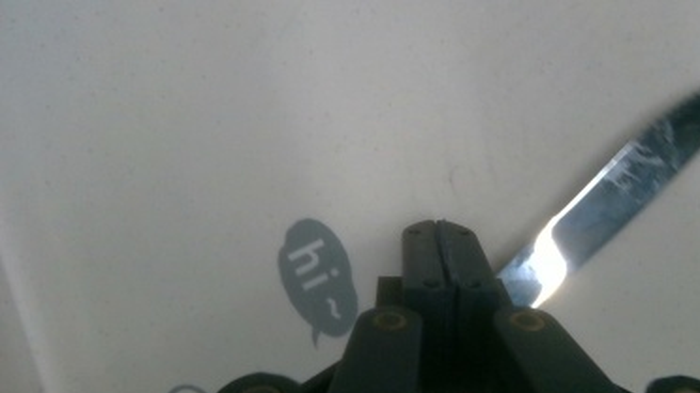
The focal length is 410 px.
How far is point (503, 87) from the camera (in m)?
0.109
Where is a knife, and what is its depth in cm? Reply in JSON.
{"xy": [642, 164], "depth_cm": 11.2}
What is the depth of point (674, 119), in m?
0.112
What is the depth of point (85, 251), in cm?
10.6
